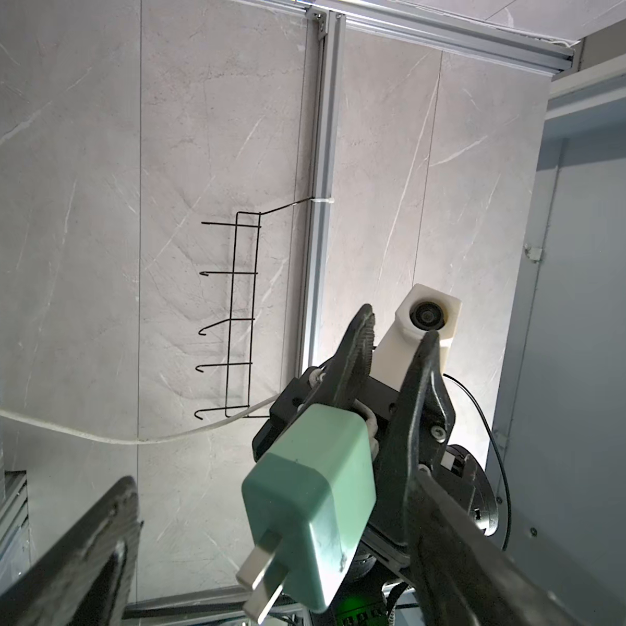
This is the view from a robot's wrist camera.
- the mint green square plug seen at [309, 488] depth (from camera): 10.1 centimetres.
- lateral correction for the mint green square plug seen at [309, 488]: Right.
